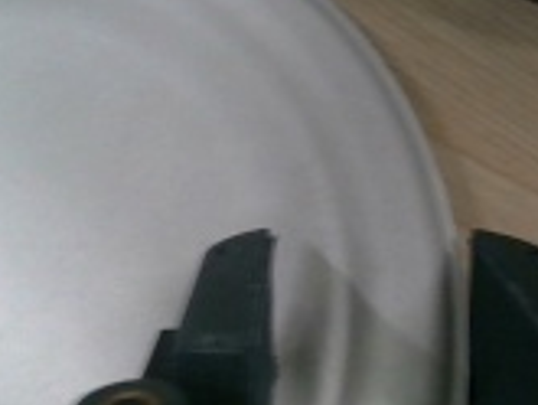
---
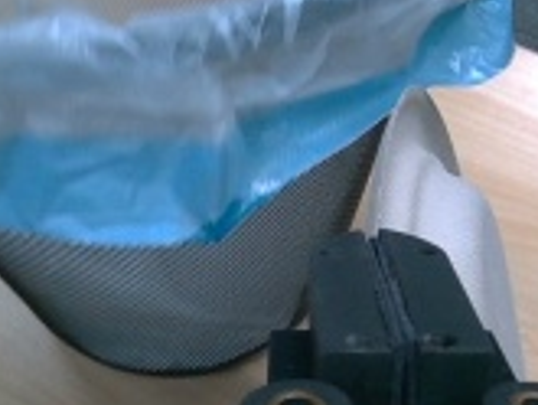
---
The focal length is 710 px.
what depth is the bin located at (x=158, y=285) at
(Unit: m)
0.284

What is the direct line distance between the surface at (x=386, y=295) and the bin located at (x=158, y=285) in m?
0.200

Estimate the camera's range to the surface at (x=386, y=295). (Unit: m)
0.094

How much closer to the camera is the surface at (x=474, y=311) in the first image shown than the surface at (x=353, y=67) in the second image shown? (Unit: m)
0.071

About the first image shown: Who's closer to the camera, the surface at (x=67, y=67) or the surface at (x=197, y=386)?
surface at (x=197, y=386)

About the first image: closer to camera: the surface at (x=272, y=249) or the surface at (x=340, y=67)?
surface at (x=272, y=249)

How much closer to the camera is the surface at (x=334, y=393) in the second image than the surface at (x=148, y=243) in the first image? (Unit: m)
0.047

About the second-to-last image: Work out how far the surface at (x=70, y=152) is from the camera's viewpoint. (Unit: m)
0.131

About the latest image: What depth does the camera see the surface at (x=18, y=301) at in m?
0.402

